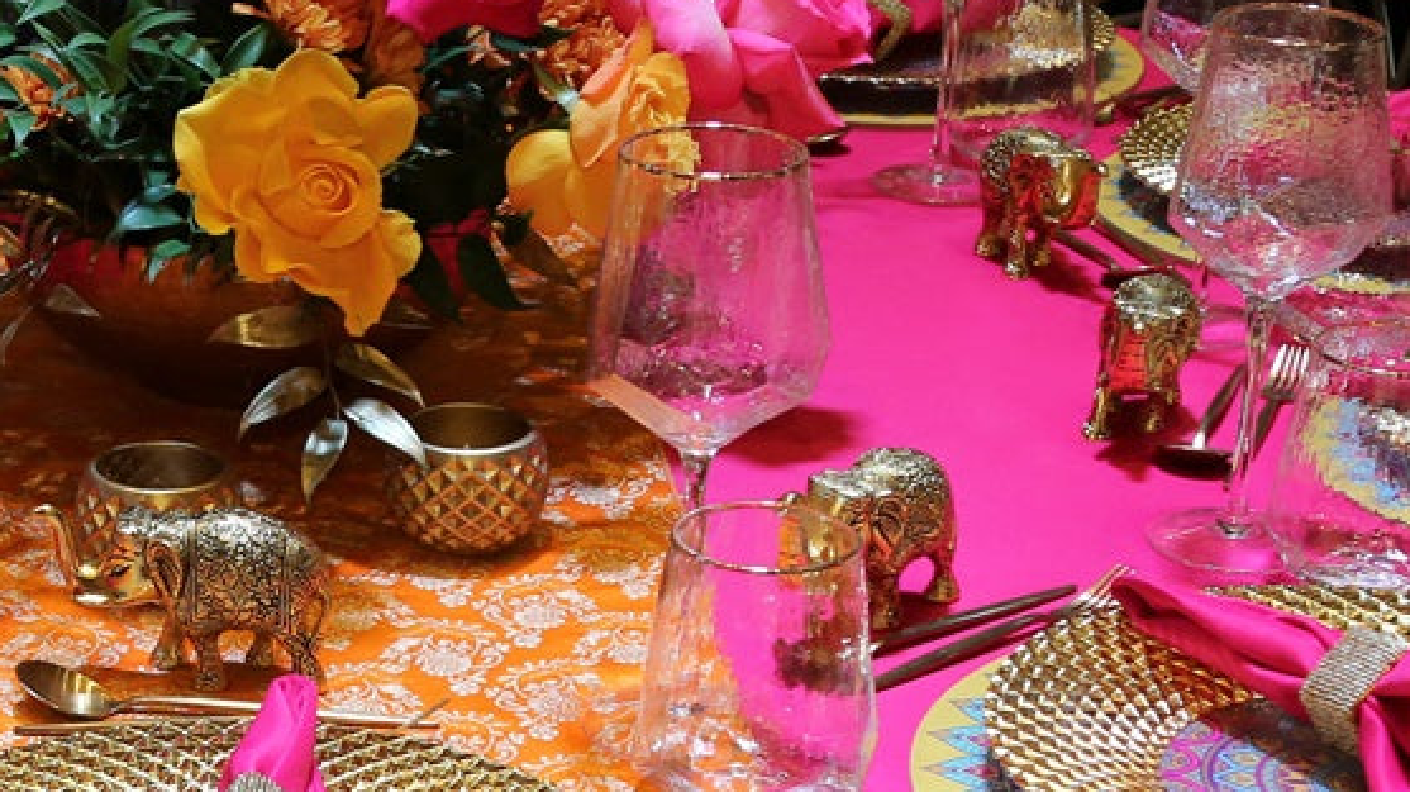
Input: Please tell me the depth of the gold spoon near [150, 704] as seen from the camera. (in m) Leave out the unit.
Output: 1.86
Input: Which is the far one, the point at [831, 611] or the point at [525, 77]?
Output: point at [525, 77]
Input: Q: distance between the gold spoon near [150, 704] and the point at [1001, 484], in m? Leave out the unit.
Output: 0.46
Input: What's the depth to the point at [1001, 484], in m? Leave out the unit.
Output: 2.11
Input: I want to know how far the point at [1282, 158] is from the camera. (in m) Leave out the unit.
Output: 1.99
